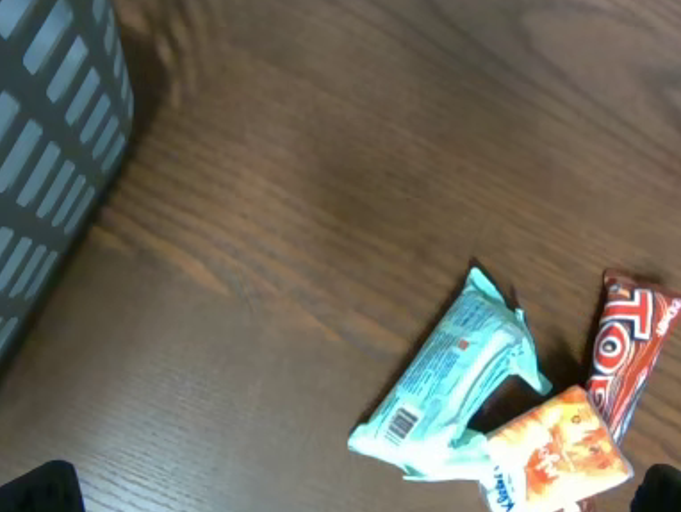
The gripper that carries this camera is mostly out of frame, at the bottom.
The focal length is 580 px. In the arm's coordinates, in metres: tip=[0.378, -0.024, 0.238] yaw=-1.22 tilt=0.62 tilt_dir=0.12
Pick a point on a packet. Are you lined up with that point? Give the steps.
Packet: pixel (478, 350)
Going straight down, the gripper lands at: (280, 409)
Offset right in the picture ≈ 0.104 m
Offset up in the picture ≈ 0.034 m
Picture right, in the arm's axes = (cos(yaw), sin(yaw)) = (cos(-1.22), sin(-1.22)) = (0.344, -0.939)
Picture up, in the arm's axes = (-sin(yaw), cos(yaw)) = (0.939, 0.344)
Move = offset right × picture right + offset up × picture up = 0.104 × (0.344, -0.939) + 0.034 × (0.939, 0.344) = (0.068, -0.086) m
New position = tip + move = (0.378, -0.024) + (0.068, -0.086) = (0.446, -0.110) m
Distance to move = √(0.068² + (-0.086)²) = 0.110 m
Lined up (within 0.02 m)? 0.110 ≥ 0.02, so no
